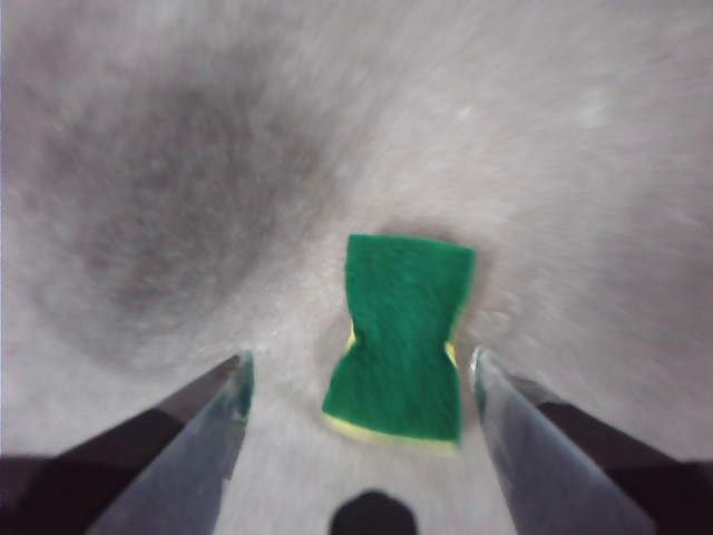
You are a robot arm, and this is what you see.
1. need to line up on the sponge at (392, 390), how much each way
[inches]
right by 0.5 / down by 2.8
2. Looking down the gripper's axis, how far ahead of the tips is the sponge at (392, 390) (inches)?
3.5
